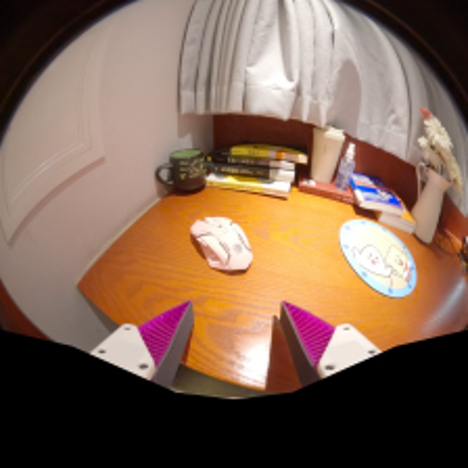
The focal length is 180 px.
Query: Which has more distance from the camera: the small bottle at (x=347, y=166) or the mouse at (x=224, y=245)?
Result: Seen from the camera, of the mouse at (x=224, y=245) and the small bottle at (x=347, y=166) the further one is the small bottle.
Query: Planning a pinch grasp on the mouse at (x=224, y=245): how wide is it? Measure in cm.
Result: The mouse at (x=224, y=245) is roughly 6.1 centimeters across.
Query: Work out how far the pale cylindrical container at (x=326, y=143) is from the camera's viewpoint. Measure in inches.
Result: The depth of the pale cylindrical container at (x=326, y=143) is 14.7 inches.
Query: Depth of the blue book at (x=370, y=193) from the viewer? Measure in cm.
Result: Along the camera's viewing axis, the blue book at (x=370, y=193) is 37.3 centimeters out.
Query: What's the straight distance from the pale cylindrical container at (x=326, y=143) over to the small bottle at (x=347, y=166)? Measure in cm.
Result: The real-world distance between the pale cylindrical container at (x=326, y=143) and the small bottle at (x=347, y=166) is approximately 7.9 centimeters.
